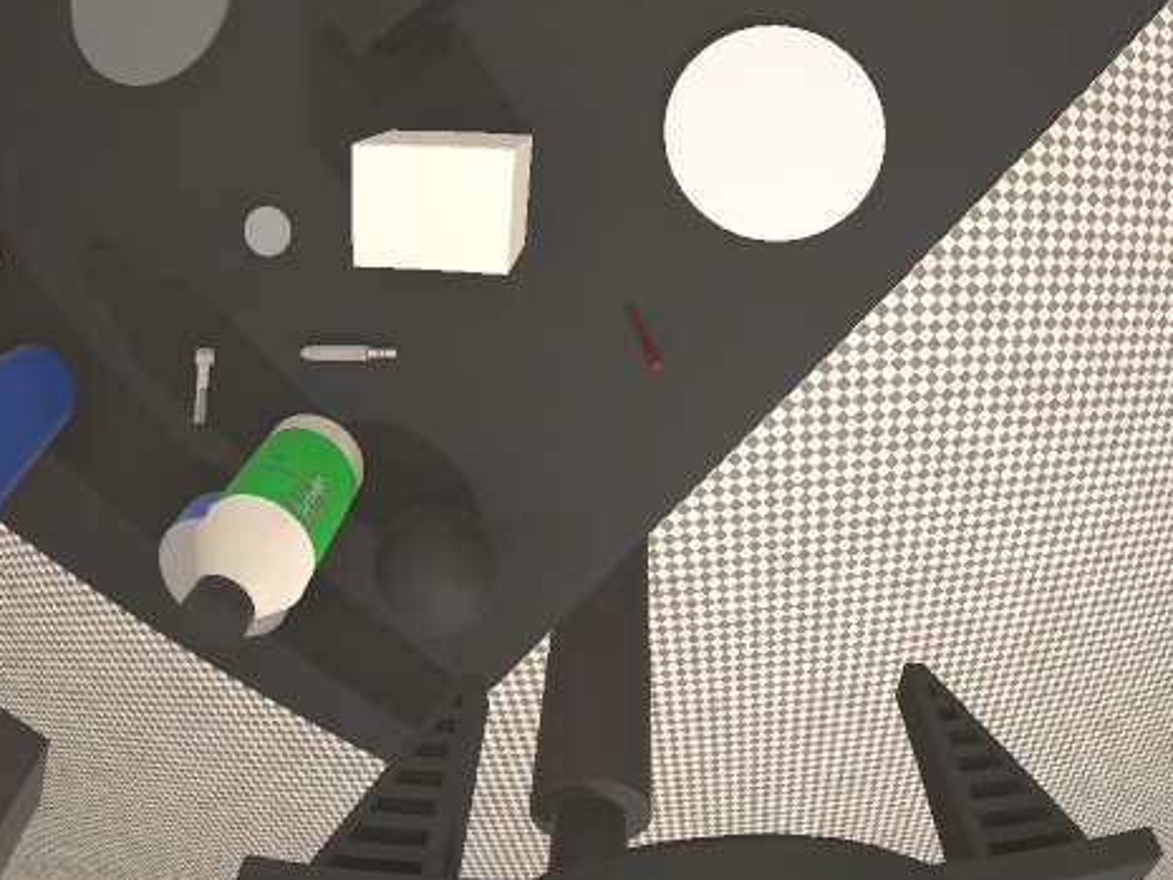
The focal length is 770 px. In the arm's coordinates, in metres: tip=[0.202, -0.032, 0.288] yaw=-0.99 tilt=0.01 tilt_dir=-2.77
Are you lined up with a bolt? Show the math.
Bolt: at (647, 344)
Spot straight below the gripper: (660, 290)
Offset right in the picture ≈ -0.006 m
Offset up in the picture ≈ -0.024 m
Picture right, in the arm's axes = (cos(yaw), sin(yaw)) = (cos(-0.99), sin(-0.99)) = (0.549, -0.836)
Picture up, in the arm's axes = (-sin(yaw), cos(yaw)) = (0.836, 0.549)
Move = offset right * picture right + offset up * picture up = -0.006 * (0.549, -0.836) + (-0.024) * (0.836, 0.549) = (-0.023, -0.008) m
Goal = tip + move = (0.202, -0.032) + (-0.023, -0.008) = (0.179, -0.040) m
Length of the move = sqrt((-0.023)^2 + (-0.008)^2) = 0.024 m
Lined up (within 0.02 m)? 0.024 >= 0.02, so no
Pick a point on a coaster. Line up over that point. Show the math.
Coaster: at (775, 132)
Spot straight below the gripper: (660, 290)
Offset right in the picture ≈ 0.050 m
Offset up in the picture ≈ 0.074 m
Picture right, in the arm's axes = (cos(yaw), sin(yaw)) = (cos(-0.99), sin(-0.99)) = (0.549, -0.836)
Picture up, in the arm's axes = (-sin(yaw), cos(yaw)) = (0.836, 0.549)
Move = offset right * picture right + offset up * picture up = 0.050 * (0.549, -0.836) + 0.074 * (0.836, 0.549) = (0.089, -0.001) m
Goal = tip + move = (0.202, -0.032) + (0.089, -0.001) = (0.291, -0.033) m
Length of the move = sqrt(0.089^2 + (-0.001)^2) = 0.089 m
Lined up to begin with (within 0.02 m)? 0.089 >= 0.02, so no
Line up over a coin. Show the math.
Coin: at (268, 230)
Spot straight below the gripper: (660, 290)
Offset right in the picture ≈ -0.181 m
Offset up in the picture ≈ 0.043 m
Picture right, in the arm's axes = (cos(yaw), sin(yaw)) = (cos(-0.99), sin(-0.99)) = (0.549, -0.836)
Picture up, in the arm's axes = (-sin(yaw), cos(yaw)) = (0.836, 0.549)
Move = offset right * picture right + offset up * picture up = -0.181 * (0.549, -0.836) + 0.043 * (0.836, 0.549) = (-0.063, 0.175) m
Goal = tip + move = (0.202, -0.032) + (-0.063, 0.175) = (0.139, 0.143) m
Length of the move = sqrt((-0.063)^2 + 0.175^2) = 0.186 m
Lined up to begin with (within 0.02 m)? 0.186 >= 0.02, so no
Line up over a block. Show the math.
Block: at (440, 200)
Spot straight below the gripper: (660, 290)
Offset right in the picture ≈ -0.083 m
Offset up in the picture ≈ 0.056 m
Picture right, in the arm's axes = (cos(yaw), sin(yaw)) = (cos(-0.99), sin(-0.99)) = (0.549, -0.836)
Picture up, in the arm's axes = (-sin(yaw), cos(yaw)) = (0.836, 0.549)
Move = offset right * picture right + offset up * picture up = -0.083 * (0.549, -0.836) + 0.056 * (0.836, 0.549) = (0.001, 0.100) m
Goal = tip + move = (0.202, -0.032) + (0.001, 0.100) = (0.203, 0.068) m
Length of the move = sqrt(0.001^2 + 0.100^2) = 0.100 m
Lined up to begin with (within 0.02 m)? 0.100 >= 0.02, so no
